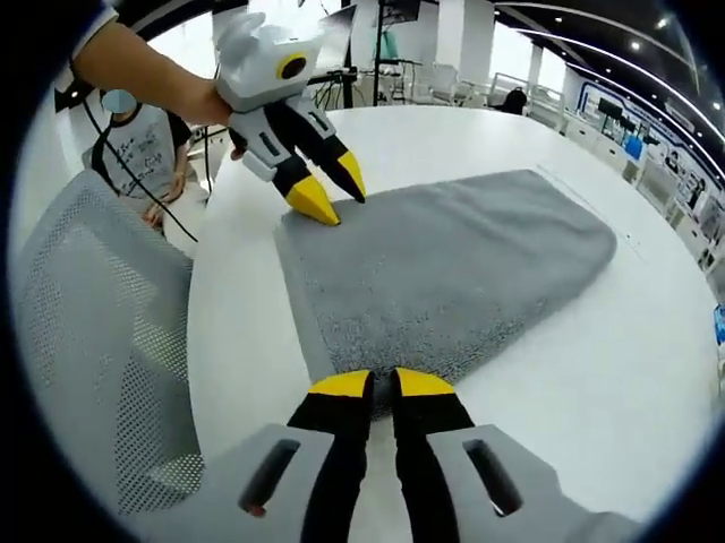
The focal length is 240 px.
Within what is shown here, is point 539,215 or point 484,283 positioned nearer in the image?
point 484,283

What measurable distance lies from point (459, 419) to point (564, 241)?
0.255m

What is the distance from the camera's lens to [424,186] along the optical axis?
275mm

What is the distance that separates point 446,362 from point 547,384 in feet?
0.280

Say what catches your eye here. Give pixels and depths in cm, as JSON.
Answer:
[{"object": "towel", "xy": [442, 277], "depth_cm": 18.0}]

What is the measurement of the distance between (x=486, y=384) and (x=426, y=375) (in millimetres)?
62

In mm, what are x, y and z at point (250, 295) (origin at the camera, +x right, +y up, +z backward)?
(-102, -26, -177)

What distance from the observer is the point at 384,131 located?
1.422 feet

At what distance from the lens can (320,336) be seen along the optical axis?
152 millimetres

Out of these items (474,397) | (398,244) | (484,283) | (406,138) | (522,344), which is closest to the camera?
(474,397)

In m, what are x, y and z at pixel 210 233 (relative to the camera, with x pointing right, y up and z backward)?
(-0.193, 0.036, -0.231)

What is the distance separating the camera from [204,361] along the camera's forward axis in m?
0.135

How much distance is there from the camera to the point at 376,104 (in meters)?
1.658

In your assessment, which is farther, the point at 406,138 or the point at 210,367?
the point at 406,138

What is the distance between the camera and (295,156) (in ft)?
0.609

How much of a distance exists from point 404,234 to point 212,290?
184 mm

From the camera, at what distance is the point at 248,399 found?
0.122 metres

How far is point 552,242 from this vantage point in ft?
0.693
